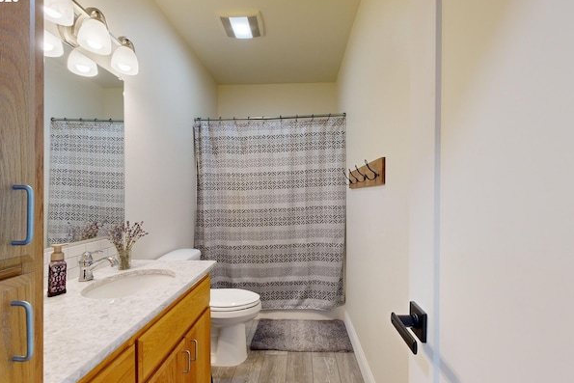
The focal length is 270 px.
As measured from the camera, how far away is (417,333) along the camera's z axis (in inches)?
24.4

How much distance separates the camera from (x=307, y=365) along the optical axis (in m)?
1.99

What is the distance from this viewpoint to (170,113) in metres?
2.12

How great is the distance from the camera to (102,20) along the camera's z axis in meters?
1.31

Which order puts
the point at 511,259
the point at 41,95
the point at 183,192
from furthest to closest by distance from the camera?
the point at 183,192
the point at 41,95
the point at 511,259

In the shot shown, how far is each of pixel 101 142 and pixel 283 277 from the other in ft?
6.26

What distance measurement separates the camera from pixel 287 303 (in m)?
2.68

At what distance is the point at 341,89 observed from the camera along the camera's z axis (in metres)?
2.90

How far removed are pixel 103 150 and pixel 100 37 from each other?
0.54 metres

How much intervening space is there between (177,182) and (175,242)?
1.59ft

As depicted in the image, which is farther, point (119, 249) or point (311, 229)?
point (311, 229)

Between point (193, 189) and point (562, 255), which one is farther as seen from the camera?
point (193, 189)

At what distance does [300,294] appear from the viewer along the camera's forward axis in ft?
8.75

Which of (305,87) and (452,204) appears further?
(305,87)

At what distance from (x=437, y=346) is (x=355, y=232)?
166 centimetres

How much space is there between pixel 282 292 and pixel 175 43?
7.88 feet

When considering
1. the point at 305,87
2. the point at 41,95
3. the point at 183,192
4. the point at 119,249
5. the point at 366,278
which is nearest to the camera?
the point at 41,95

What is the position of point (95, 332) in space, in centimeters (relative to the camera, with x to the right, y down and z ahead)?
(-54, 40, 76)

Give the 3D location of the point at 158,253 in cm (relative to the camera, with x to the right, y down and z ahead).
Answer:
(-89, 43, 188)

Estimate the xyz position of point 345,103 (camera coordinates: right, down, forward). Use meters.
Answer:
(0.55, -0.83, 2.60)

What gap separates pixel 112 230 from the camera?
1.41 meters

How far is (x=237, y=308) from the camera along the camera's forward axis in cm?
185

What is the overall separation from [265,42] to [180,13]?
72 cm
